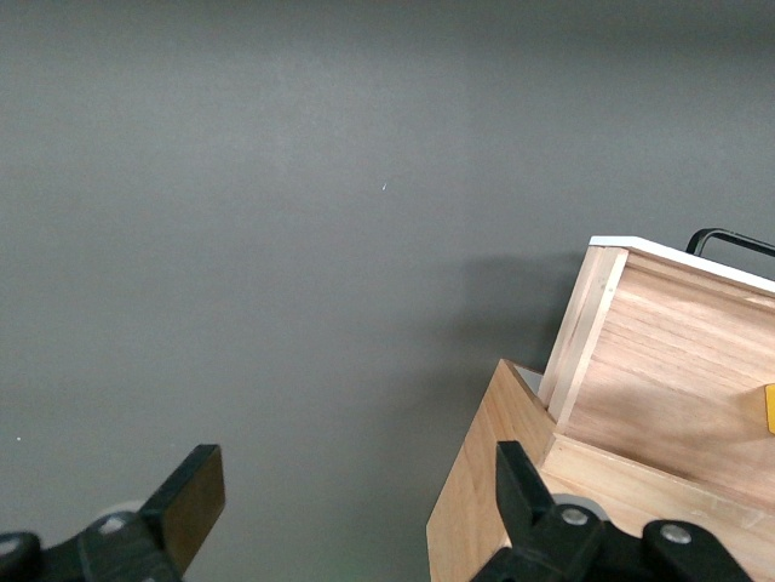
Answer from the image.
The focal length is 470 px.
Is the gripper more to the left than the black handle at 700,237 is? yep
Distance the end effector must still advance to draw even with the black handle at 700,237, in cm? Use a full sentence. The approach-axis offset between the TCP and the black handle at 700,237 is 26.8 centimeters.
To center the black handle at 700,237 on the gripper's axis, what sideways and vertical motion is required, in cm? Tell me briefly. Move 29.1 centimeters to the right and 9.3 centimeters up.
